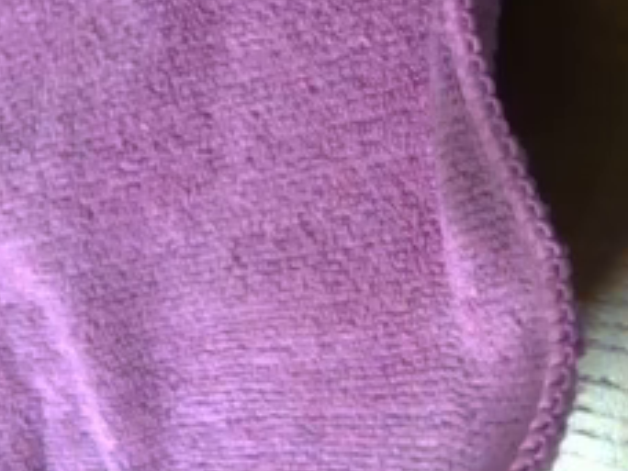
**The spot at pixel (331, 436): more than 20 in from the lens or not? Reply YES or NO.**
NO

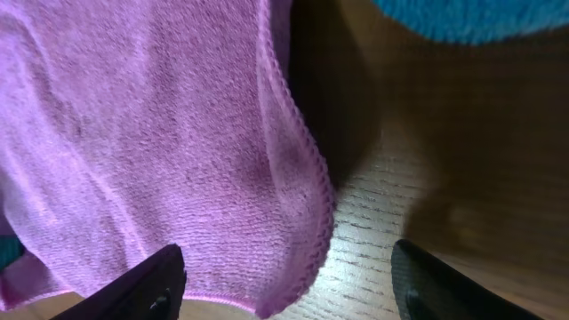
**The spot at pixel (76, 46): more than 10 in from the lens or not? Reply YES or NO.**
NO

